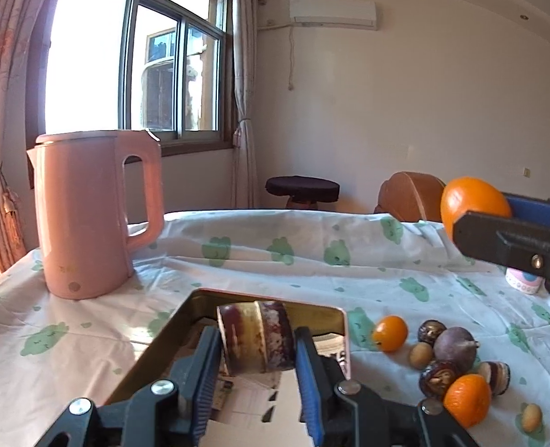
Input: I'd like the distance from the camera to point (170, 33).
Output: 1.463 meters
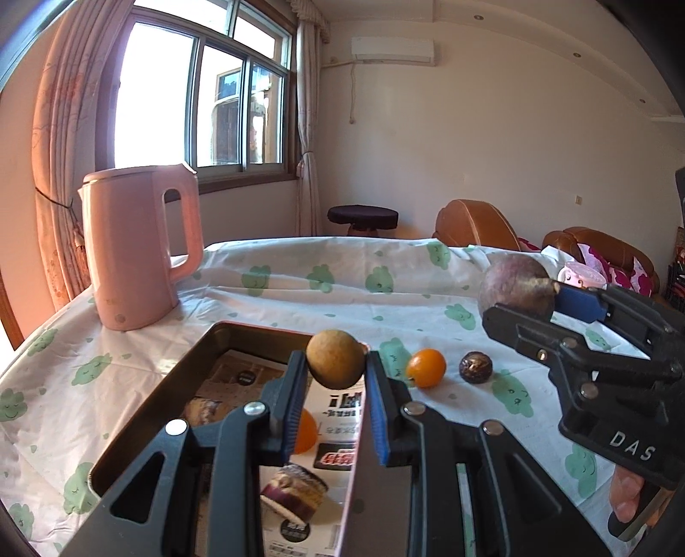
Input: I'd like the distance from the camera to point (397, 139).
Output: 2.084 meters
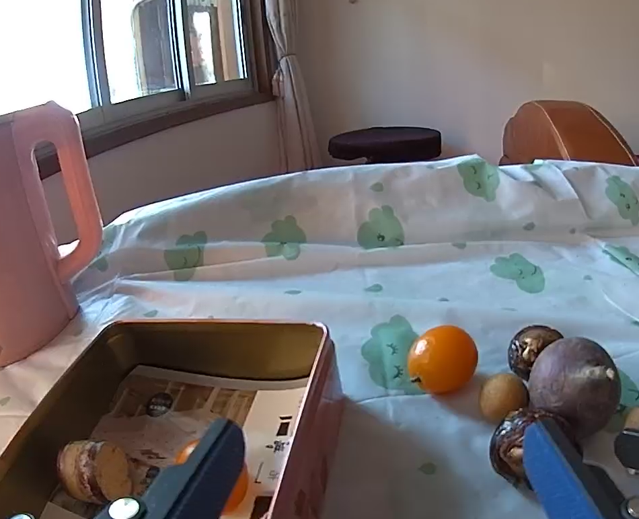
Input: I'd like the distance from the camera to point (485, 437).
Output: 0.171 meters
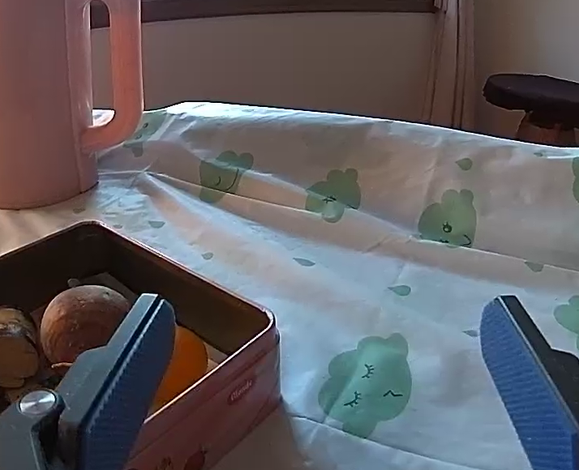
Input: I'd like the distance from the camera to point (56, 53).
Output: 0.360 meters
